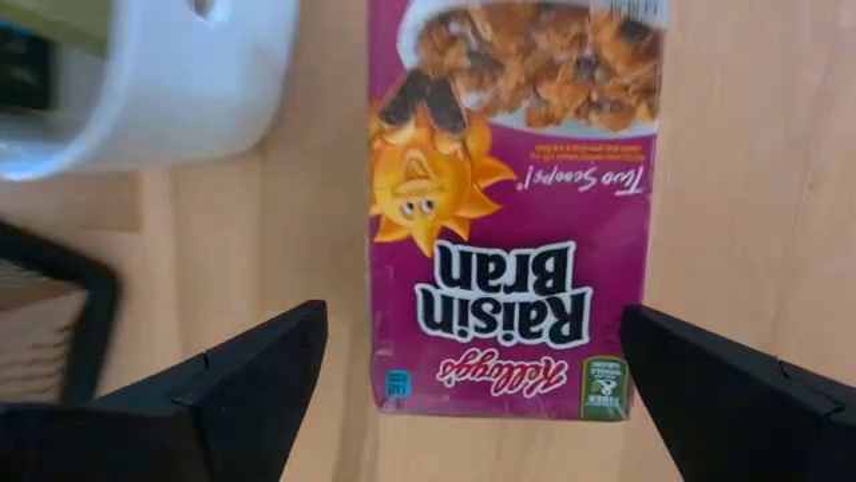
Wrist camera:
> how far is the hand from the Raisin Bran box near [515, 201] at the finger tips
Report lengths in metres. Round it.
0.03 metres.
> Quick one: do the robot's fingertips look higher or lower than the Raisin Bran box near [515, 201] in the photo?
Lower.
